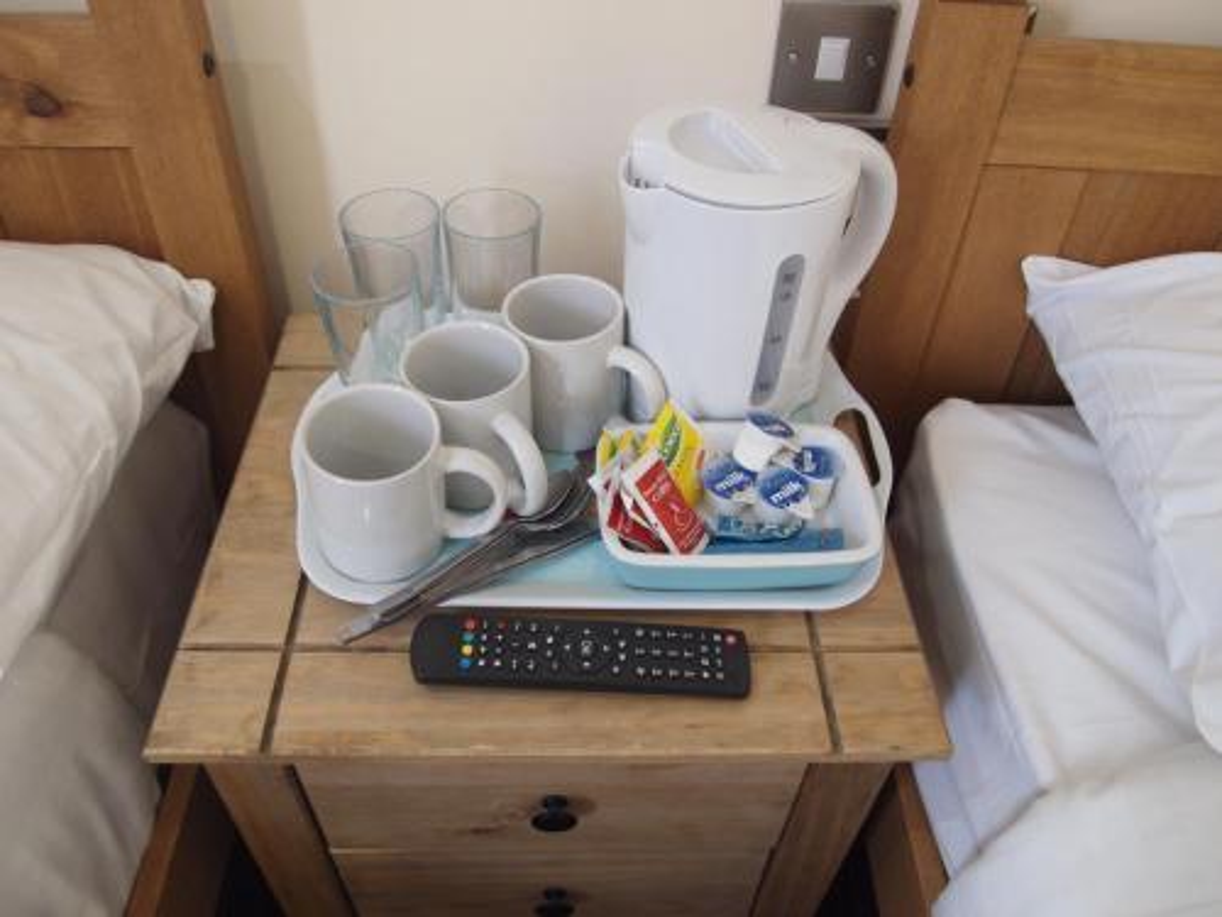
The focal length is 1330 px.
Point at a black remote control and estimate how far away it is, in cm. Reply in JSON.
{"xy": [580, 656], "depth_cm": 74.9}
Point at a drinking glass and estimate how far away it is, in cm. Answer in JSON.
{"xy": [367, 306], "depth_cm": 85.5}
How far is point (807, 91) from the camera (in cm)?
90.3
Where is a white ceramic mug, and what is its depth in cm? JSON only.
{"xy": [387, 482], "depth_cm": 72.3}
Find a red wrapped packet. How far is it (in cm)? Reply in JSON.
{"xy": [663, 504], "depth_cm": 76.7}
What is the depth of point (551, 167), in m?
0.951
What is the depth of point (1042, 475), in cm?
90.3
